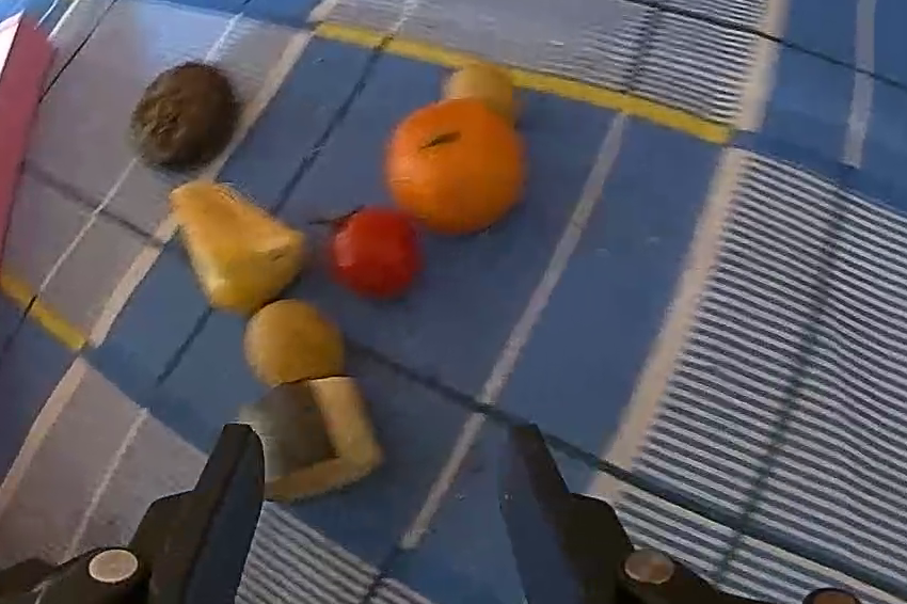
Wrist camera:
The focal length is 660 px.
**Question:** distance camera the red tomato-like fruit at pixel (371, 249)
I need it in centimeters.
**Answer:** About 18.4 centimeters

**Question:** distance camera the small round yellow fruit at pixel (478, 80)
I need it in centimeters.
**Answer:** About 20.0 centimeters

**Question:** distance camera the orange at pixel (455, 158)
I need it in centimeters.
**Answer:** About 17.5 centimeters

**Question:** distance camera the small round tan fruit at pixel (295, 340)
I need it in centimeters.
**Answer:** About 17.8 centimeters

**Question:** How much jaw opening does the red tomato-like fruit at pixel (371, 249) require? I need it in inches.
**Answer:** About 1.0 inches

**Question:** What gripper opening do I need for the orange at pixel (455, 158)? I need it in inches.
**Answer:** About 1.5 inches

